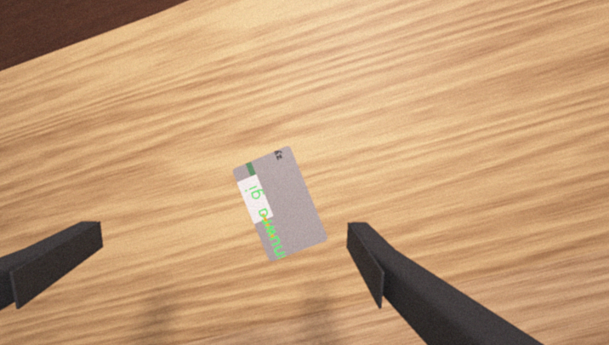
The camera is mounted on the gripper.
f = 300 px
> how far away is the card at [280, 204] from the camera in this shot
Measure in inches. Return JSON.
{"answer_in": 9.9}
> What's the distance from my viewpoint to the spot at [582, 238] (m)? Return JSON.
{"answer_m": 0.246}
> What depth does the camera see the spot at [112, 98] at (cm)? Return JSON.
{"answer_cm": 25.7}
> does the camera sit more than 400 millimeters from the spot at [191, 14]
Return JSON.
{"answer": false}
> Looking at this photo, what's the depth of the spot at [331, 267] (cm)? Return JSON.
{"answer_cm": 25.3}
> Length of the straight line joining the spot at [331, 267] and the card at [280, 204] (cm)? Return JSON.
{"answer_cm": 6.8}
